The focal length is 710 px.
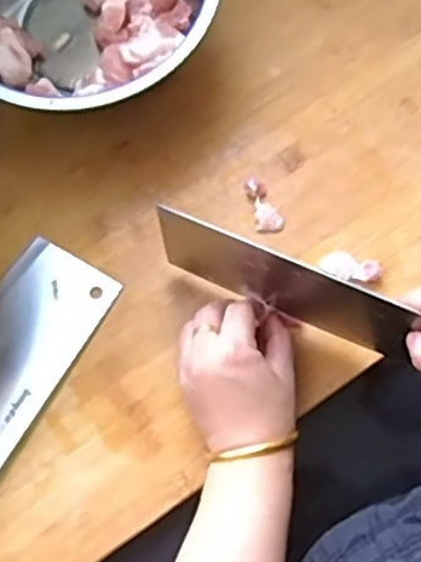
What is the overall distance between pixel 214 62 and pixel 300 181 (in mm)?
116

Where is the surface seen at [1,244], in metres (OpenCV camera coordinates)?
(-0.150, -0.026, 0.521)

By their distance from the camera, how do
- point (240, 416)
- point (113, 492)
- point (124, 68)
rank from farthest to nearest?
point (124, 68) > point (113, 492) > point (240, 416)

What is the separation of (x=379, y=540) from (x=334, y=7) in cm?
40.8

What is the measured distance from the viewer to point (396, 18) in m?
0.552

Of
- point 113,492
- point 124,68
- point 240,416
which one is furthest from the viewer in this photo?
point 124,68

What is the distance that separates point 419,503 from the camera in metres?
0.343

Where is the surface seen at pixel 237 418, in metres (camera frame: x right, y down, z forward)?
(0.016, 0.081, 0.413)

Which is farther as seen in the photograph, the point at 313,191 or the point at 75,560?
the point at 313,191

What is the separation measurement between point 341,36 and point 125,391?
1.031ft

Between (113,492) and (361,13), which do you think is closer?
(113,492)

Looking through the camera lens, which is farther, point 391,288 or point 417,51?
point 417,51

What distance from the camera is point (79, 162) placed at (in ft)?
1.778

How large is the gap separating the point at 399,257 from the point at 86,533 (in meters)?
0.284

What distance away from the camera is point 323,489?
2.192 ft

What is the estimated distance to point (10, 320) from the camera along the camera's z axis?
19.79 inches

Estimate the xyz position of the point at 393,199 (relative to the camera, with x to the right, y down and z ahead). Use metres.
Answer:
(0.132, -0.058, 0.507)

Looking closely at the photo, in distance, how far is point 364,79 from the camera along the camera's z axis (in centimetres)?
53.9

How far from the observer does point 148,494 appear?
0.462m

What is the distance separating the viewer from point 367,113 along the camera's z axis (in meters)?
0.530

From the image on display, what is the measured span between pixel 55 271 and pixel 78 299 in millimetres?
27

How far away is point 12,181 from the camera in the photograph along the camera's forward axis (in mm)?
535

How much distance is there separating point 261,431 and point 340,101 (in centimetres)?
26.2
